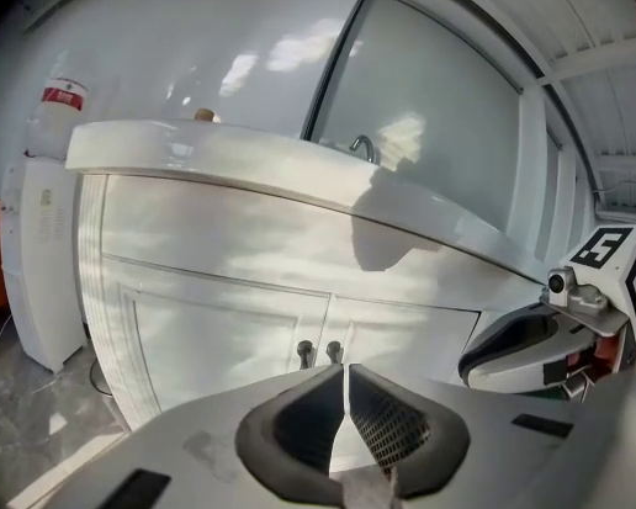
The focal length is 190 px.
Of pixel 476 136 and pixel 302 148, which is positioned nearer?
pixel 302 148

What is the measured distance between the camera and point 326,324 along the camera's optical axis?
0.718 feet

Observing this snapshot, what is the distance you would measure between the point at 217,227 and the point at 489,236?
357 millimetres

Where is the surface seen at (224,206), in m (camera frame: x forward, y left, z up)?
(0.180, 0.094, 0.049)

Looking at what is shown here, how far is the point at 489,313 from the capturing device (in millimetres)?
264

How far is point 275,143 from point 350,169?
6.9cm

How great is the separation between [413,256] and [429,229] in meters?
0.042

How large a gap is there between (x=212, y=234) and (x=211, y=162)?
7.2 cm

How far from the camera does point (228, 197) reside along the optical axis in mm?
180

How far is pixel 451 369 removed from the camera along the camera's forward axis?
0.277 meters

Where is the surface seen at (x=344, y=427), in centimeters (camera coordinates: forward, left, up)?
(26.0, -4.1, -31.9)

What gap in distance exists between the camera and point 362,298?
0.721 feet

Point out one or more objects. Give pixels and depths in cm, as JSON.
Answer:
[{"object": "faucet", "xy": [369, 146], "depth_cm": 55.2}]

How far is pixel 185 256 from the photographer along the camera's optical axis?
0.596 feet

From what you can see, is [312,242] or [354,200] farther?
[312,242]

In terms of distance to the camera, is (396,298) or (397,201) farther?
(396,298)

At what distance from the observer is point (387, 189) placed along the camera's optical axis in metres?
0.174

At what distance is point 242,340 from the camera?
0.207 metres
